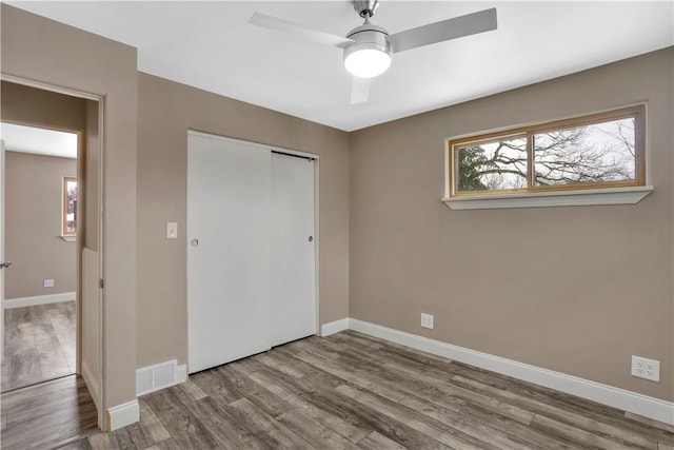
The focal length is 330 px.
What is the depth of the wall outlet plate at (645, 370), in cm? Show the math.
Edge pixels: (630, 365), (660, 372)
True size: about 19.8 cm
Size in the image = sqrt((660 - 630)^2 + (372 - 365)^2) = 31 px
Distance = focal length * true size / size in the image = 330 * 19.8 / 31 = 210.8 cm
